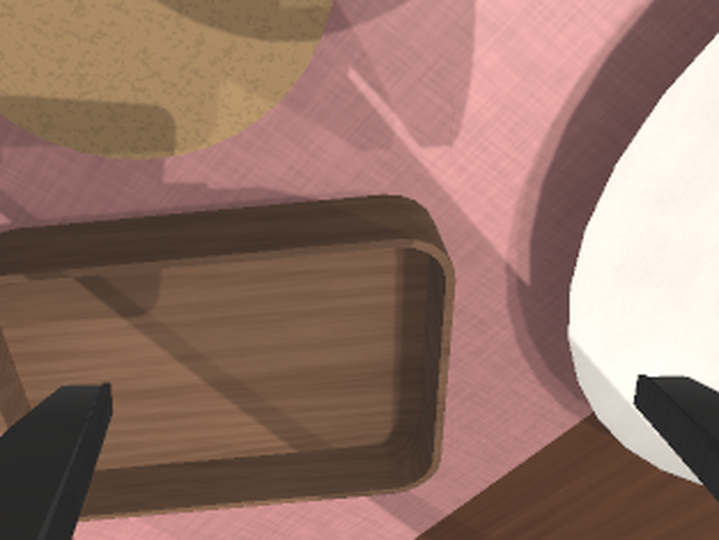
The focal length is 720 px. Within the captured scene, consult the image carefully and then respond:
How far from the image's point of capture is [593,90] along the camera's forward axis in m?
0.172

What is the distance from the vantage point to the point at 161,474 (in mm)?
226

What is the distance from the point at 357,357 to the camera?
0.211 m

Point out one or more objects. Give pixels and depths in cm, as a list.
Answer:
- tray (228, 348): 20.2 cm

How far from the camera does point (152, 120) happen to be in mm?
153

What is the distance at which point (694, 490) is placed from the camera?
282 millimetres

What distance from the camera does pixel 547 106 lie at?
173mm

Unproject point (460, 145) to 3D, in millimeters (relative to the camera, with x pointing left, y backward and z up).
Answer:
(-24, -175, 30)

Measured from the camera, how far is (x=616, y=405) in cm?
21.8

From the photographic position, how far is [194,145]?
0.522ft
